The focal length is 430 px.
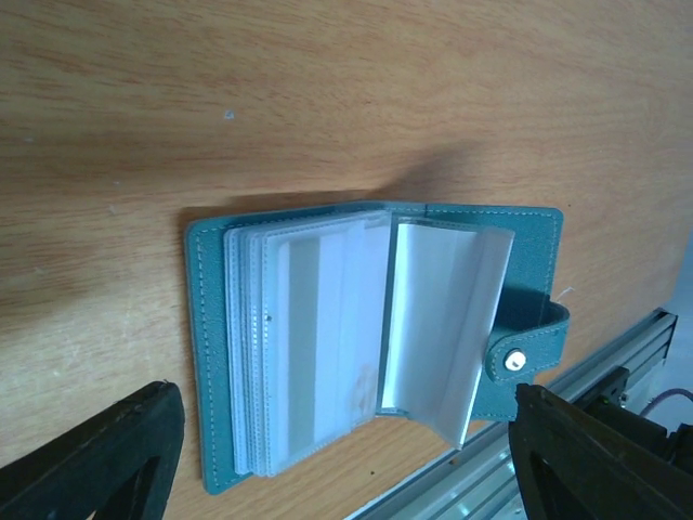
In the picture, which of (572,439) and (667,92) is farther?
(667,92)

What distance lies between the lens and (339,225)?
150 mm

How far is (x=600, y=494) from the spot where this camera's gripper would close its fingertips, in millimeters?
50

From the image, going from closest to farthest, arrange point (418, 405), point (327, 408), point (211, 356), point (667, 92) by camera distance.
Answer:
1. point (211, 356)
2. point (327, 408)
3. point (418, 405)
4. point (667, 92)

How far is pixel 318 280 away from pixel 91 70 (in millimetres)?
89

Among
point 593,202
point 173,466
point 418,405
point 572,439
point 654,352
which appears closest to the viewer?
point 572,439

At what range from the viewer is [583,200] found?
1.023 feet

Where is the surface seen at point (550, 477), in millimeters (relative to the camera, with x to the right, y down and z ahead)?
(40, 42, 81)

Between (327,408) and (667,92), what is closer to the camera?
(327,408)

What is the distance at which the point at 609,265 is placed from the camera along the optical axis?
38.5 cm

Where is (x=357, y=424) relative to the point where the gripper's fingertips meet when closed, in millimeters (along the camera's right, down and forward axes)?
(6, 40, 91)

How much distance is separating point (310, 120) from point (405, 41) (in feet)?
0.18

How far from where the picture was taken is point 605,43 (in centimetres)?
27.2

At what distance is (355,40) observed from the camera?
15.2cm

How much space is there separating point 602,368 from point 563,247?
228 millimetres

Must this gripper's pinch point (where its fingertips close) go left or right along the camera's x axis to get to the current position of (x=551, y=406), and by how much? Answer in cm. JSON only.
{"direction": "right", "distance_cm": 3.8}

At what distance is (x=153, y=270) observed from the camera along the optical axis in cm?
12.8

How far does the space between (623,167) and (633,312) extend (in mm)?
219

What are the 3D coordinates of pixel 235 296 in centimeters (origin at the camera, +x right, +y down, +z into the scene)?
(-3.5, 1.3, 13.7)

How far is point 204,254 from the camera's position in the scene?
5.11 inches

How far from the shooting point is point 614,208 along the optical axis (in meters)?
0.36

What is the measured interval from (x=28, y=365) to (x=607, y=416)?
47.7 centimetres

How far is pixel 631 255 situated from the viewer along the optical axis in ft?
1.38

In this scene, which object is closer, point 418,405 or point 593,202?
point 418,405

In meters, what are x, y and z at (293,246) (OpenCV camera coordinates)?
(-0.016, -0.003, 0.139)

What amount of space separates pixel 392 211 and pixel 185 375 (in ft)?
0.32

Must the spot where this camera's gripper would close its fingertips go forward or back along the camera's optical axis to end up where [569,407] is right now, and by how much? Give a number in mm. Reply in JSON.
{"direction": "back", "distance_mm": 17}
